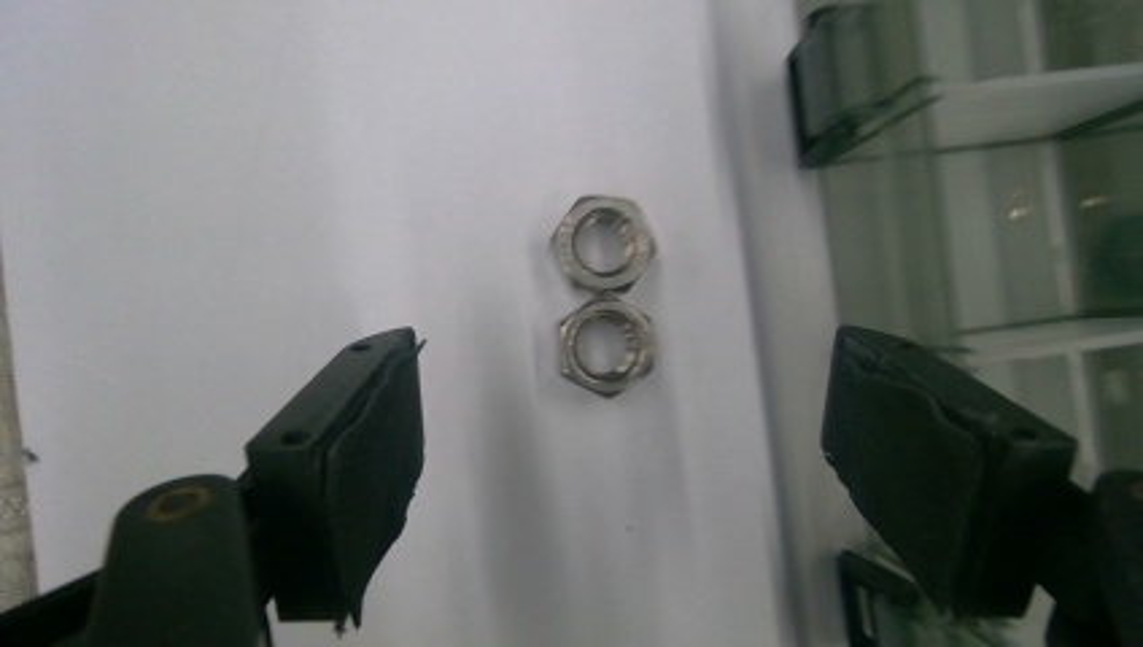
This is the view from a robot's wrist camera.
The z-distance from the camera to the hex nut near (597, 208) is 0.130 meters.
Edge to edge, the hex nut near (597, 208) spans 0.022 meters.
